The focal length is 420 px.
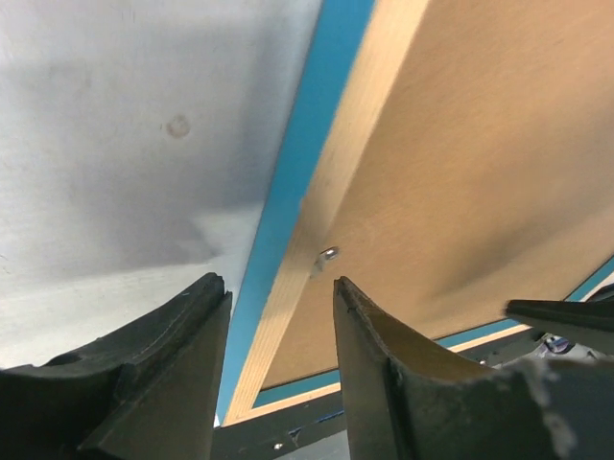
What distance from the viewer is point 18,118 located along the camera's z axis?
0.301 feet

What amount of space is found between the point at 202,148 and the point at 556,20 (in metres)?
0.121

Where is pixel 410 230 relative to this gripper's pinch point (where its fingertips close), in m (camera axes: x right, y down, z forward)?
(0.056, -0.019, 0.037)

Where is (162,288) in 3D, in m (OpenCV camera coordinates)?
(-0.055, 0.022, 0.155)

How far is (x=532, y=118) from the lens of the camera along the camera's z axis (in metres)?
0.168

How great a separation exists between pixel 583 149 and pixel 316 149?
15.6 cm

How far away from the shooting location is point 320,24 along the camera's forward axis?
0.347ft

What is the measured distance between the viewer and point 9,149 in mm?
95

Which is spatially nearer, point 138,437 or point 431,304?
point 138,437

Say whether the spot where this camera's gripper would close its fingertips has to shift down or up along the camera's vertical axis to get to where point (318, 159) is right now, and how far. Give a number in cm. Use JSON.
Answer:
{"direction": "up", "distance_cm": 3.9}

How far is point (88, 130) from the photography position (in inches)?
3.97

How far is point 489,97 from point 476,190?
0.050 m

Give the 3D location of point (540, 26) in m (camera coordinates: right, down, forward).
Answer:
(0.075, -0.066, 0.136)

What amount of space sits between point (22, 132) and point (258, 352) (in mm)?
126

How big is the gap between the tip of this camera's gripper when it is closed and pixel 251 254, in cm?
1.8

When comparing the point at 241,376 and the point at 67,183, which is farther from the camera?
the point at 241,376

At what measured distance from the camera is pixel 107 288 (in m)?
0.142

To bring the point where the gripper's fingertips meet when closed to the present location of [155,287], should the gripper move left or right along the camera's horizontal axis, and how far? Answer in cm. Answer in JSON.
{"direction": "left", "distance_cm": 4.6}

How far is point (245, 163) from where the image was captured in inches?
5.09

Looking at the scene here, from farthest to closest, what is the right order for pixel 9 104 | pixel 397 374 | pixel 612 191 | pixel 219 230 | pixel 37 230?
pixel 612 191
pixel 219 230
pixel 37 230
pixel 9 104
pixel 397 374

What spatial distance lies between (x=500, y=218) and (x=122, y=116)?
0.187 meters

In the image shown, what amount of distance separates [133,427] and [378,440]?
0.039 m

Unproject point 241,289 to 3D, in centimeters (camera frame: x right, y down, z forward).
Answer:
(-2.8, 2.5, 17.3)

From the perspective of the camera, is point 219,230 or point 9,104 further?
point 219,230

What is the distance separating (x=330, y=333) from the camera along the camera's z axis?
0.224 m

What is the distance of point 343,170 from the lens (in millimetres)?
126

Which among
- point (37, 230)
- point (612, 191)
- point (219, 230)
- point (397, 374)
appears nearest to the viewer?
point (397, 374)
